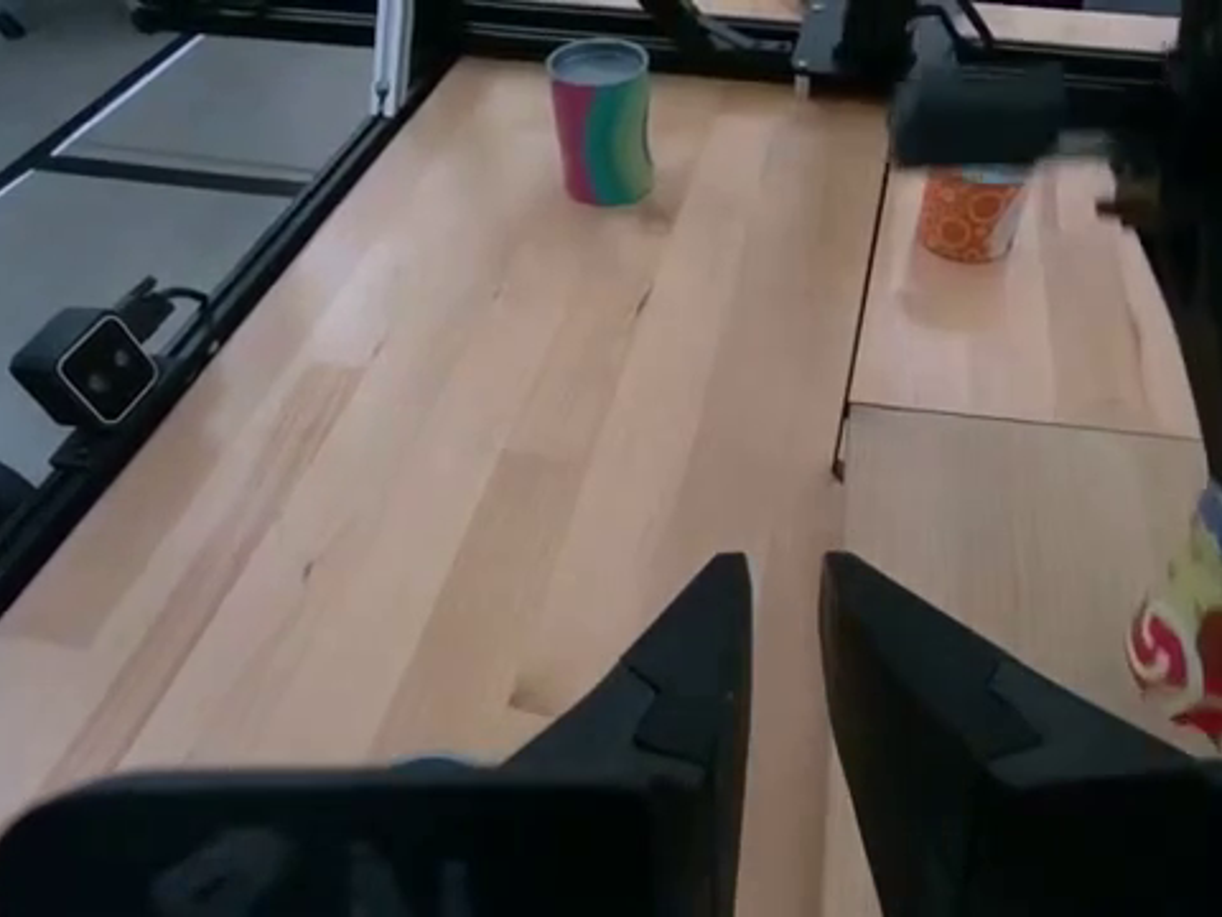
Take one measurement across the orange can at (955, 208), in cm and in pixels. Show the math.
True size ≈ 5.6 cm
Endpoints: (921, 203), (1014, 219)
Size in pixels = √((1014 − 921)² + (219 − 203)²) = 94 px
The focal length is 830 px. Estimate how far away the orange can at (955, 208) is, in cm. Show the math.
Depth = focal length × true size / size in pixels = 830 × 5.6 / 94 = 49.4 cm
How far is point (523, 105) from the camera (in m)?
0.64
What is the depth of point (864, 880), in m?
0.25
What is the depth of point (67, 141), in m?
2.12
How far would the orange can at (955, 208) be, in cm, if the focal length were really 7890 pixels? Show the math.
Depth = focal length × true size / size in pixels = 7890 × 5.6 / 94 = 470.0 cm
